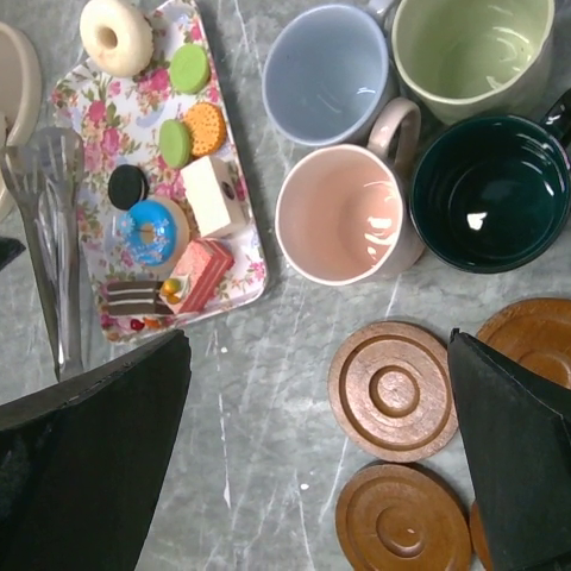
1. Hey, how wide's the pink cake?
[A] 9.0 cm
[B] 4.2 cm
[B] 4.2 cm
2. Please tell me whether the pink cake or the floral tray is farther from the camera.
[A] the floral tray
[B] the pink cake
[A] the floral tray
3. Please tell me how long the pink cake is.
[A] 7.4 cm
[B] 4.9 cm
[A] 7.4 cm
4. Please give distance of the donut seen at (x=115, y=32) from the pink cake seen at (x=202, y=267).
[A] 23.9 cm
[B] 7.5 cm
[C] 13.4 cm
[A] 23.9 cm
